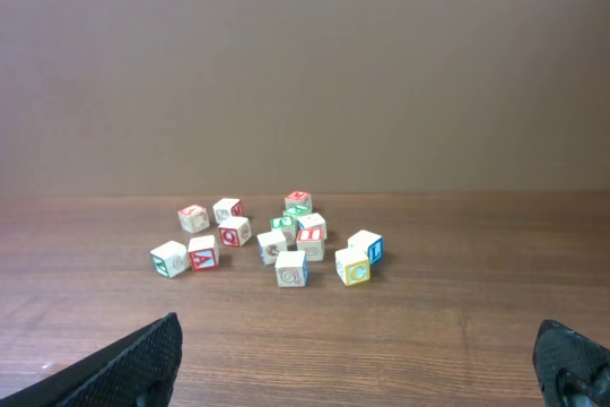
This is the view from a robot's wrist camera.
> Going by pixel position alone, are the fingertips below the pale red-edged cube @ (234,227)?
yes
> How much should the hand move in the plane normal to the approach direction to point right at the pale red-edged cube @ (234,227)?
167 mm left / 162 mm down
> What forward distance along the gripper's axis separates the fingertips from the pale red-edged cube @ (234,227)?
356 mm
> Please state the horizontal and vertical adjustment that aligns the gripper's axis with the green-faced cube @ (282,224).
102 mm left / 156 mm down
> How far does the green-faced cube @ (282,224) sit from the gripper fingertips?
402 mm
